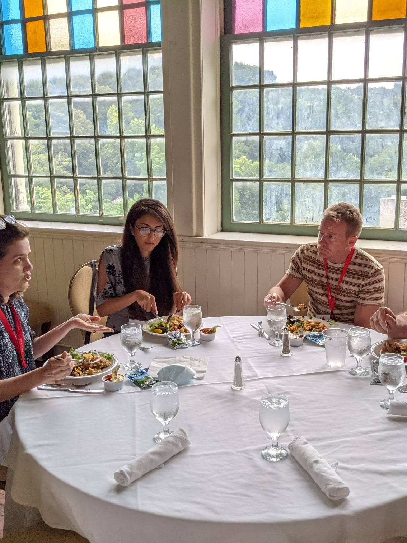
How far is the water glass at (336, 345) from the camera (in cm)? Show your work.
Opposite edges: (335, 327), (335, 367)
True span: about 13.3 cm
Span in pixels = 367 - 327 = 40 px
Focal length: about 530 px
Distance = focal length * true span / span in pixels = 530 * 13.3 / 40 = 176.2 cm
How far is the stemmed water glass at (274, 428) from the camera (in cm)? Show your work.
Opposite edges: (274, 394), (274, 461)
True span: about 15.8 cm
Span in pixels = 461 - 394 = 67 px
Distance = focal length * true span / span in pixels = 530 * 15.8 / 67 = 125.0 cm
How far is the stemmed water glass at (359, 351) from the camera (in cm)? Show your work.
Opposite edges: (359, 327), (359, 376)
True span: about 15.8 cm
Span in pixels = 376 - 327 = 49 px
Distance = focal length * true span / span in pixels = 530 * 15.8 / 49 = 170.9 cm
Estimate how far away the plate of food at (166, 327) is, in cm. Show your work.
Opposite edges: (143, 328), (184, 324)
True span: about 16.7 cm
Span in pixels = sqrt((184 - 143)^2 + (328 - 324)^2) = 41 px
Distance = focal length * true span / span in pixels = 530 * 16.7 / 41 = 215.9 cm
